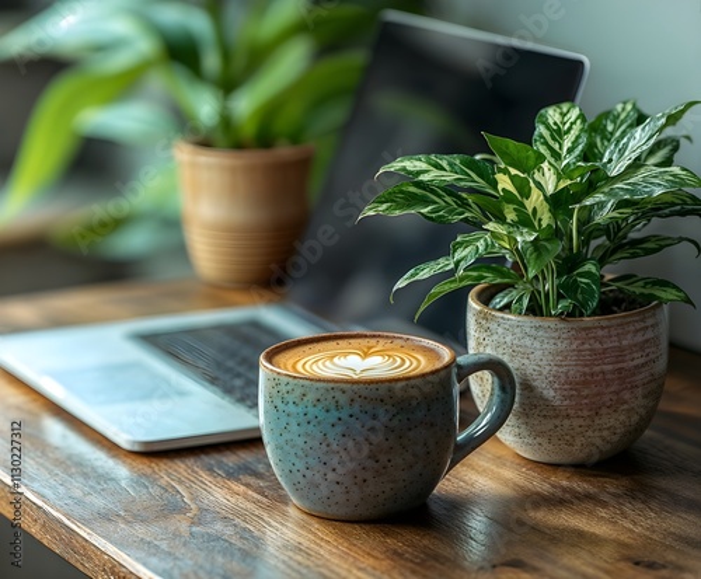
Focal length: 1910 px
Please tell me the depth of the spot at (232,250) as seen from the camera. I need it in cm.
132.5

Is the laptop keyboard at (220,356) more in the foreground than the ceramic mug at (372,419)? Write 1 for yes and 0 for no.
0

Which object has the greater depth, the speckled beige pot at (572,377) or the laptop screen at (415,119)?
laptop screen

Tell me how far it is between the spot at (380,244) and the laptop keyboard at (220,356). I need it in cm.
14.1

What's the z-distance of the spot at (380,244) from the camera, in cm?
123.8

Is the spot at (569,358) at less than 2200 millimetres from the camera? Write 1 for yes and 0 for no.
1

